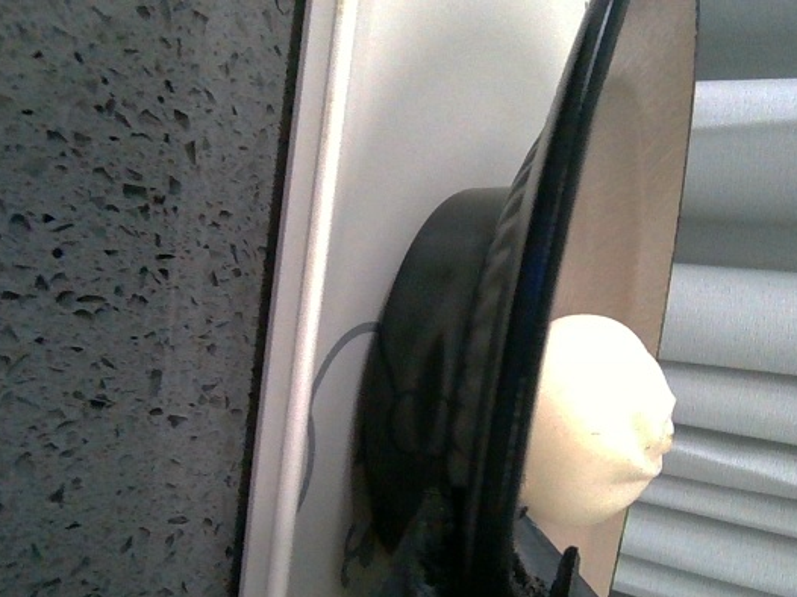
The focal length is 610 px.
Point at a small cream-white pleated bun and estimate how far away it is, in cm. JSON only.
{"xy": [602, 435], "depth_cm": 13.9}
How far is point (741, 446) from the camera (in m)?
0.344
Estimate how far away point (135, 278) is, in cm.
8.6
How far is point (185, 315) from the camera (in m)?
0.095
